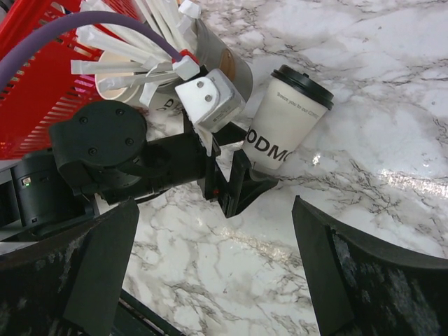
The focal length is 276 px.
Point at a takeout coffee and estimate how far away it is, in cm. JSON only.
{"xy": [290, 119], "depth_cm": 33.0}
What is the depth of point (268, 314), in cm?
40.7
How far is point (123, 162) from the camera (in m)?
0.205
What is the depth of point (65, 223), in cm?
24.5
